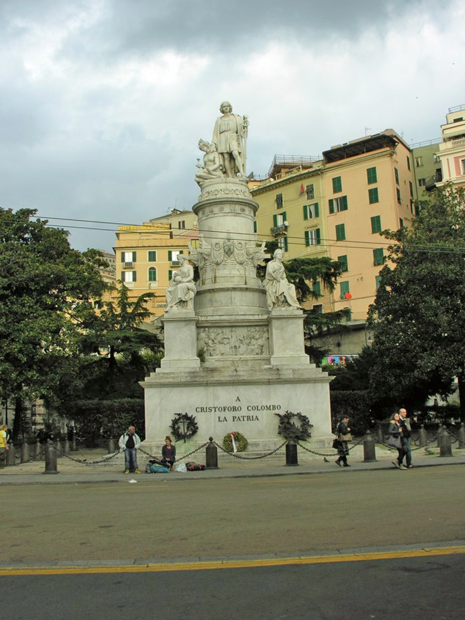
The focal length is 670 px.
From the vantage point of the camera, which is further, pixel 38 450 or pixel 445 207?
pixel 445 207

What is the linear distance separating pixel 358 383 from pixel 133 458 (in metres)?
19.8

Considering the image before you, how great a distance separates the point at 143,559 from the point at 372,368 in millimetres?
27269

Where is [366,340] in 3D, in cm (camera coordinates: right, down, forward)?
(1047, 242, 5203)

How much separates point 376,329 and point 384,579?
27.9 m

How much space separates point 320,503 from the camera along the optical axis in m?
11.5

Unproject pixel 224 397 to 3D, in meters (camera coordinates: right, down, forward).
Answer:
(-0.27, 3.11, 23.76)

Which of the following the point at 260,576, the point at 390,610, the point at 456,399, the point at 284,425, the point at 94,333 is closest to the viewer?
the point at 390,610

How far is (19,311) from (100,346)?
8829 mm

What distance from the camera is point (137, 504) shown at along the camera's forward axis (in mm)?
12344

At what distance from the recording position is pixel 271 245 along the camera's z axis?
140ft

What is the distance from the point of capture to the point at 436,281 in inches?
1224

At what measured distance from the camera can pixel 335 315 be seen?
3937 centimetres

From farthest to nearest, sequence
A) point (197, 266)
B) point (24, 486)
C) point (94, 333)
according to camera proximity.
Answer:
point (94, 333), point (197, 266), point (24, 486)

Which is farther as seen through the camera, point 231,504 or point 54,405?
point 54,405

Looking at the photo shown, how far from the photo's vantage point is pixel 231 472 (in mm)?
18320

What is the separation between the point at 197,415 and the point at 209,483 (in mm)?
7393

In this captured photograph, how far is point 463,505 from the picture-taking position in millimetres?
10591

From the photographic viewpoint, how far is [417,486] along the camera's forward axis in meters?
13.3

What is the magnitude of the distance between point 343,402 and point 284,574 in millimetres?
26944

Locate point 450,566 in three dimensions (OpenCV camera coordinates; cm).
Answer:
(226, 266, 688)

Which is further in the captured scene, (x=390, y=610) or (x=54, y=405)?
(x=54, y=405)

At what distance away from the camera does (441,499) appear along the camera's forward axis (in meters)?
11.3
